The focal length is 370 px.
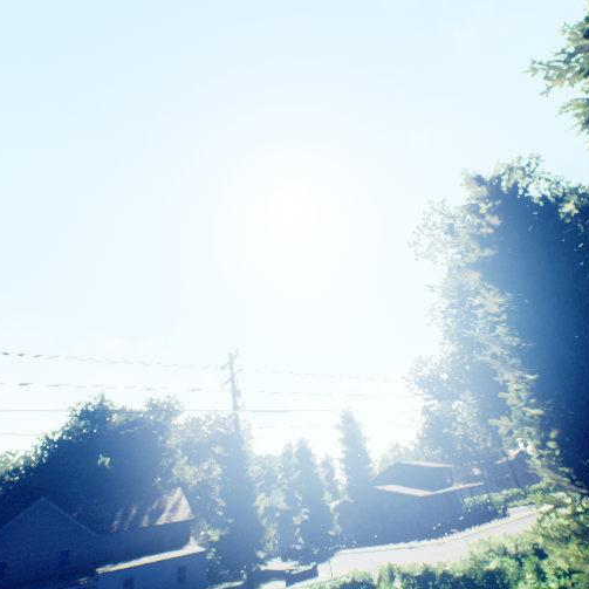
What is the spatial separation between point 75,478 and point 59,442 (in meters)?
8.25

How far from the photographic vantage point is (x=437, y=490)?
5183cm

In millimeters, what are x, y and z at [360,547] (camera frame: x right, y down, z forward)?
(8350, 31926, 44794)

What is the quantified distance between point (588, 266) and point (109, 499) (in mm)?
53380

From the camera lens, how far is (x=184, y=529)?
142 ft

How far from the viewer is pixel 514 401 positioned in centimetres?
874

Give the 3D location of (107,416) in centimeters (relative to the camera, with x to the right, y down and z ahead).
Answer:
(-2870, 1904, 5816)

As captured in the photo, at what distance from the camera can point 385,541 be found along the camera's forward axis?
42077mm

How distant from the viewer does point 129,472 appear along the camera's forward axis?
2056 inches

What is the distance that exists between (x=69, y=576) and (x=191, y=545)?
11.7 m

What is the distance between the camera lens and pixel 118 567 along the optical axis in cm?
3489

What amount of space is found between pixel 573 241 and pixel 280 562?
2159 inches

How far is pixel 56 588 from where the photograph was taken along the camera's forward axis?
3185 cm

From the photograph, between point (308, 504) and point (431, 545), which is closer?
point (431, 545)

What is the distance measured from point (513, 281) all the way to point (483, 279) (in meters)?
0.88

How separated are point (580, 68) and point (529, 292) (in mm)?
5573

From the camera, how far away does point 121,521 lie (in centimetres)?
4150

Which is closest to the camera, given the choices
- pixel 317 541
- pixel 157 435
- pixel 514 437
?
pixel 514 437

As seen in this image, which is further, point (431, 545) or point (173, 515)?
point (173, 515)

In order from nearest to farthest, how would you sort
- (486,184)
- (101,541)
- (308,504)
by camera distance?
(486,184) → (101,541) → (308,504)

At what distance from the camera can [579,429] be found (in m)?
7.12

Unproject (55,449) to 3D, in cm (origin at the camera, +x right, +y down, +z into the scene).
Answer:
(-3675, 2416, 5838)

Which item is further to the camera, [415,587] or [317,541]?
[317,541]
